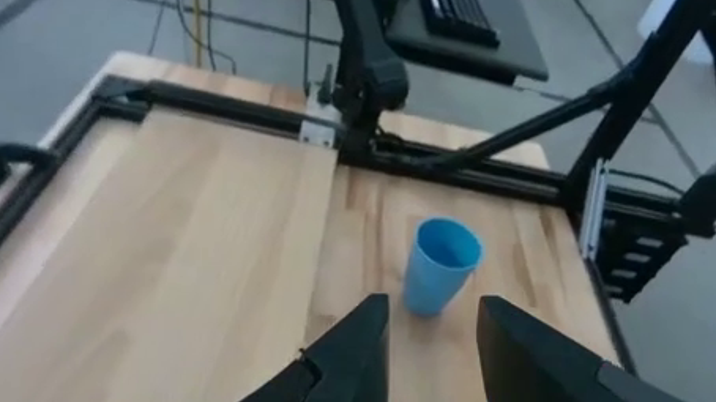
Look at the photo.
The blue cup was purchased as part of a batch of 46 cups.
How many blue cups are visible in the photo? There is one blue cup visible.
Current distance from fingertips to the spot located at (150,268) (centimetres)? Use a full sentence. The gap from the gripper tips to the spot located at (150,268) is around 33.1cm.
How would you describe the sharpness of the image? The image is somewhat blurry and lacks fine detail.
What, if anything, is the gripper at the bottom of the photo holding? Nothing
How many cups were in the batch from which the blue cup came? 46 cups
